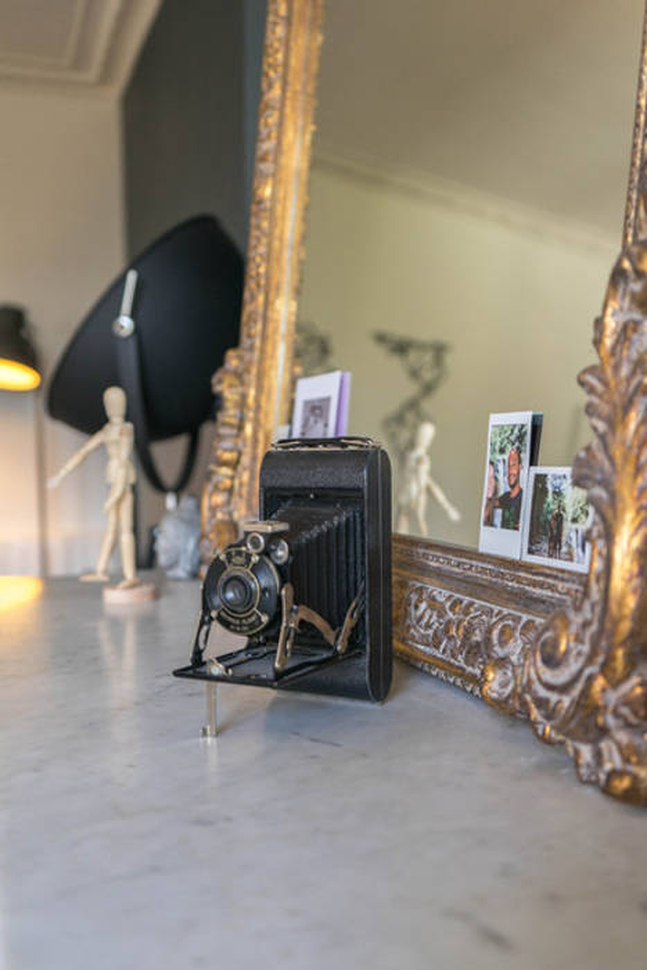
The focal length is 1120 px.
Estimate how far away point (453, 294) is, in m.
1.145
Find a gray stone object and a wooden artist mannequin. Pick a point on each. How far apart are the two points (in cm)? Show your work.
Gray stone object: pixel (179, 539), depth ≈ 157.8 cm
Wooden artist mannequin: pixel (117, 492), depth ≈ 144.8 cm
Gap in the image plane ≈ 9.3 cm
Depth gap = 157.8 − 144.8 = 13.0 cm
Total distance = √(gap in the image plane² + depth gap²) = √(9.3² + 13.0²) = 16.0 cm
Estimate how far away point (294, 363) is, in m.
1.449
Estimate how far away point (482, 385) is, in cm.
107.3
